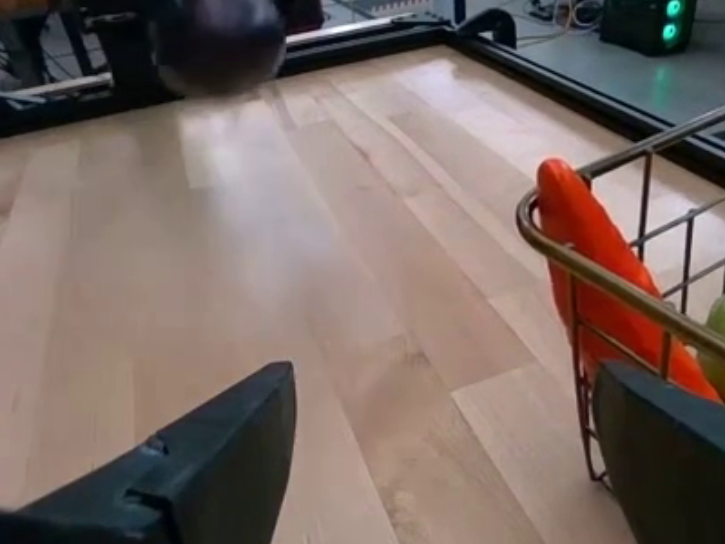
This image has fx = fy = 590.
pixel x=695, y=251 distance to camera:
0.327 metres
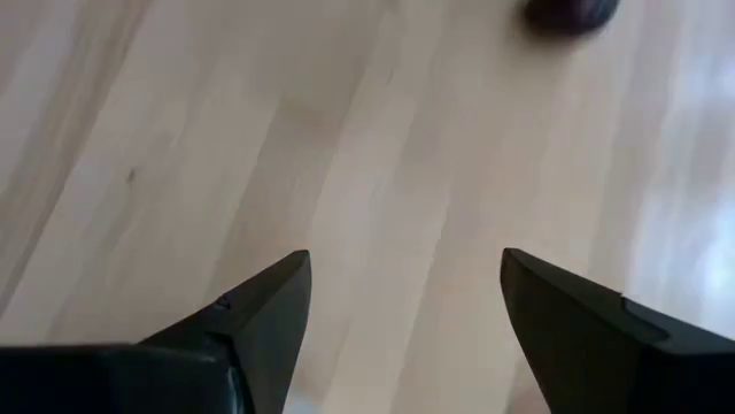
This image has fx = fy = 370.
pixel x=637, y=263 distance to camera:
0.332 metres
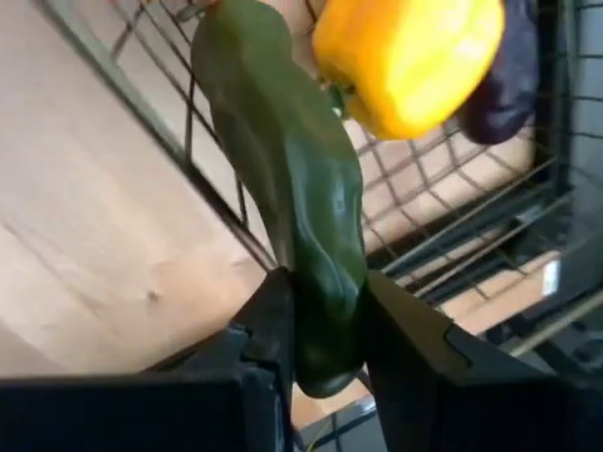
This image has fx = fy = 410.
pixel x=187, y=183 distance to camera:
0.239 metres
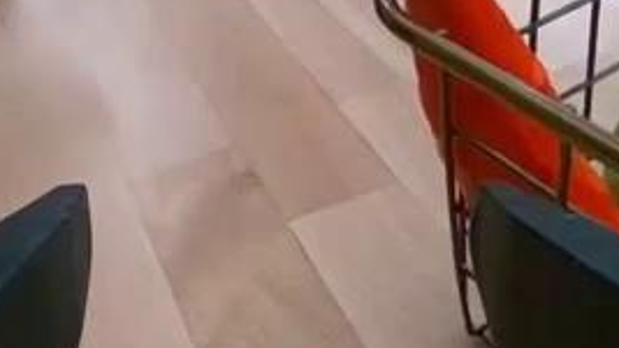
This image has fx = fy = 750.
pixel x=93, y=121 distance to camera:
0.315 metres
